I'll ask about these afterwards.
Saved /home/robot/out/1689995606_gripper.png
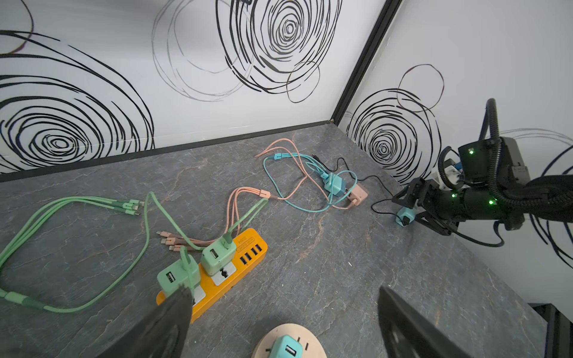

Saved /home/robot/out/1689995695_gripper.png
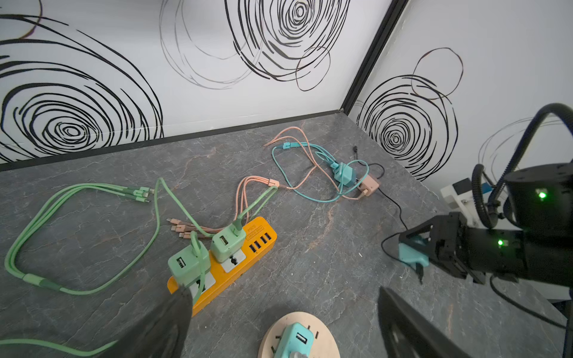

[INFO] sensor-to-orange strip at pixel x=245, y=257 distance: 294 millimeters
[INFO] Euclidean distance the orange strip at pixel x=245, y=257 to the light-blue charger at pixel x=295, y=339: 119 millimeters
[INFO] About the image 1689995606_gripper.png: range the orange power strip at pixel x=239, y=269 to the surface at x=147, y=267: 134 millimeters
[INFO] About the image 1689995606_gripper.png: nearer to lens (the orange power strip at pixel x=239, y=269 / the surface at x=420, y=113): The orange power strip at pixel x=239, y=269
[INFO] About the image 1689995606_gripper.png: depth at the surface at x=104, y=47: 320 millimeters
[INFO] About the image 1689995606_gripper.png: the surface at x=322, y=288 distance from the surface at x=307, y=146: 376 millimeters
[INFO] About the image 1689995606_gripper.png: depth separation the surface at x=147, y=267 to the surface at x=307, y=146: 311 millimeters
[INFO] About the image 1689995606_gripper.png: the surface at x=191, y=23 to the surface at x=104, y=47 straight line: 144 millimeters
